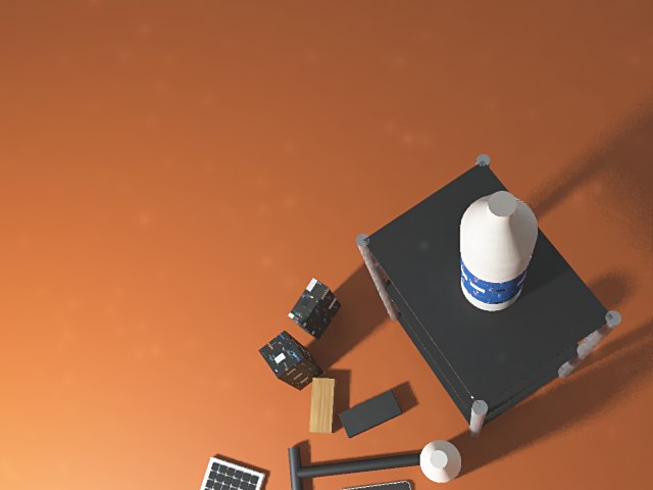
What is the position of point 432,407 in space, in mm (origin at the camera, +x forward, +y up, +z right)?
(1515, -355, 230)

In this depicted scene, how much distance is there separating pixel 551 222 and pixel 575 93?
13.33 inches

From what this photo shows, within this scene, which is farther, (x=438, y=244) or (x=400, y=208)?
(x=400, y=208)

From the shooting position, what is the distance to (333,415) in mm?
1529

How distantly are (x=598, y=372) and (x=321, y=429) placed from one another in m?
0.603

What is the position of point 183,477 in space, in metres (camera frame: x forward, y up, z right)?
(1.567, -0.523, -0.323)

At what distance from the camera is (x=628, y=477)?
140.2 cm

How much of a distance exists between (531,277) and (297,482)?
753 mm

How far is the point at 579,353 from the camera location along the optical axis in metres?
1.224

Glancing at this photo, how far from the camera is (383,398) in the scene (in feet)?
4.960

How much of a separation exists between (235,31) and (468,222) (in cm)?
132.9

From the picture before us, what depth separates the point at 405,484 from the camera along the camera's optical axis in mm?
1467

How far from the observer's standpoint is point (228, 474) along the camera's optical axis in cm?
153.4

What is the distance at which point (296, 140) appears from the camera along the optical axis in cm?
178.6

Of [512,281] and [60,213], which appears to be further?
[60,213]

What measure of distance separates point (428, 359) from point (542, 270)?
566 mm

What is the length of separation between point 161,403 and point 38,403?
0.319 metres

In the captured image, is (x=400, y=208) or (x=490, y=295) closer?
(x=490, y=295)

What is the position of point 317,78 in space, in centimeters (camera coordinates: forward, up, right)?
(183.3, 44.0, -2.3)

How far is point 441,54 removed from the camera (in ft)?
5.864

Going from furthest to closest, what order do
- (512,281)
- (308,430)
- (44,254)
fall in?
(44,254) > (308,430) > (512,281)

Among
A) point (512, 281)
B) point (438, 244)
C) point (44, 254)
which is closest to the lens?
point (512, 281)

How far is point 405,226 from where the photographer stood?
3.549ft
